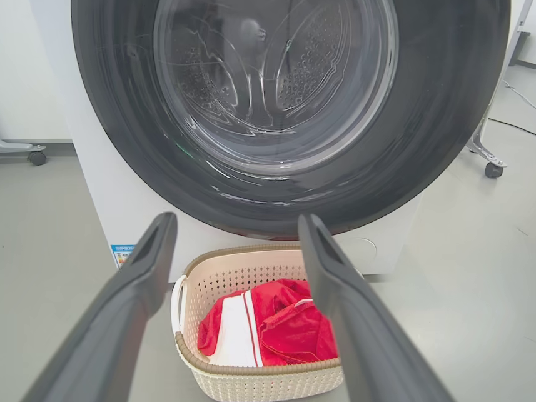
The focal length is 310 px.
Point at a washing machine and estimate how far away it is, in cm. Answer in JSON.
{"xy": [278, 76], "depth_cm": 45.5}
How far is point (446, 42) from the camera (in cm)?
31.1
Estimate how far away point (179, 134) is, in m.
0.453
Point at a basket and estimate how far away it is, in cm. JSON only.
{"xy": [225, 272], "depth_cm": 55.4}
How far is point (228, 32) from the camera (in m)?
0.421
